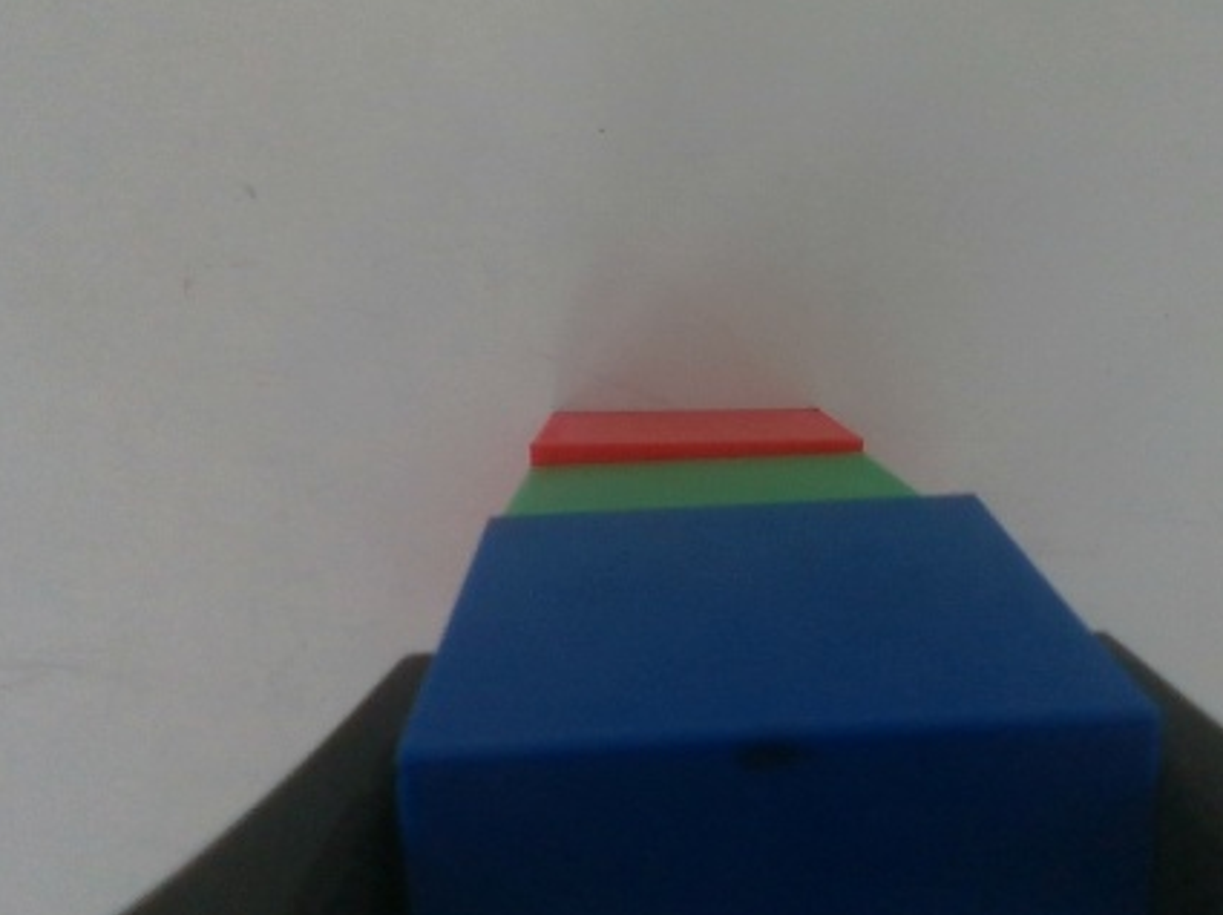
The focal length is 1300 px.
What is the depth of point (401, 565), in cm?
23.7
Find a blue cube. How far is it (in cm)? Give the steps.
Position in the image: (778, 706)
Edges: (409, 719), (1154, 712)
Apparent size = √((1154 - 409)² + (719 - 712)²) = 745 px
Actual size ≈ 5.5 cm
Distance from the camera = focal length × actual size / apparent size = 1300 × 5.5 / 745 = 9.6 cm
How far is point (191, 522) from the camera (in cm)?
23.4
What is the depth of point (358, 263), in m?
0.233
